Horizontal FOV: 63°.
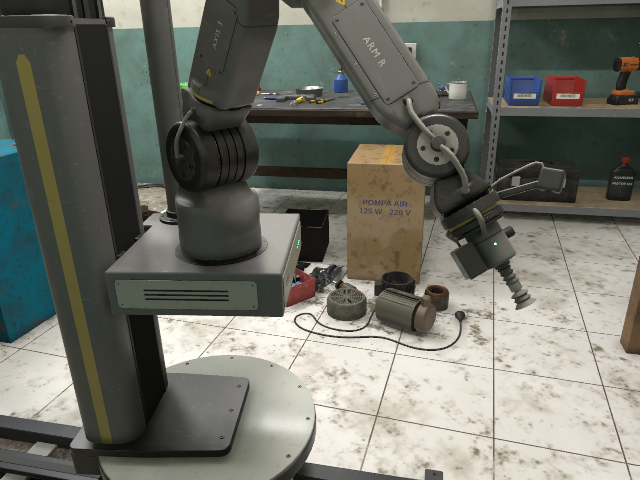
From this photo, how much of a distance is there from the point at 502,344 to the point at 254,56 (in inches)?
53.43

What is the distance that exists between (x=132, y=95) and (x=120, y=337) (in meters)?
2.888

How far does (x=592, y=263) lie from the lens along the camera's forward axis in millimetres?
2296

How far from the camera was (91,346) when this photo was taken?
0.904m

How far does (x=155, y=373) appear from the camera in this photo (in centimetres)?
107.1

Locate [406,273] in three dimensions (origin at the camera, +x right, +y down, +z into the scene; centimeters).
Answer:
(33.3, 12.9, 201.5)

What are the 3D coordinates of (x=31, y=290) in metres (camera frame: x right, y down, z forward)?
(-1.022, 0.179, 1.854)

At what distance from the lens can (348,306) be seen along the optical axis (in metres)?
1.870

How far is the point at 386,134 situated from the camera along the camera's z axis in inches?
124.80

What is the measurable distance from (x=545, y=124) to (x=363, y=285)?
63.02 inches

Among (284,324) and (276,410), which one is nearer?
(276,410)

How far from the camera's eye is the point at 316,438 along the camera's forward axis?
1.352m

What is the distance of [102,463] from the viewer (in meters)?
0.962

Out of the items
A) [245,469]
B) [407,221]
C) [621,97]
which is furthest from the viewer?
[621,97]

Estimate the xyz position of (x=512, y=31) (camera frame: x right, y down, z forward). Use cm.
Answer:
(103.7, -112.3, 281.9)

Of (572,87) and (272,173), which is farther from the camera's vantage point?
(272,173)

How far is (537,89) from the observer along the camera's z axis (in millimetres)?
2659

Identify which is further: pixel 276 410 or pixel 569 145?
pixel 569 145

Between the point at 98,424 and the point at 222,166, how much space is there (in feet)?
1.790

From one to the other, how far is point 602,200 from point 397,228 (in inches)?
55.30

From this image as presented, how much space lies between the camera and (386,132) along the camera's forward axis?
124.62 inches

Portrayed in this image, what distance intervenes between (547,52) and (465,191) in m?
2.687

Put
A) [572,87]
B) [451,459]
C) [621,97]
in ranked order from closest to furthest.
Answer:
[451,459]
[621,97]
[572,87]
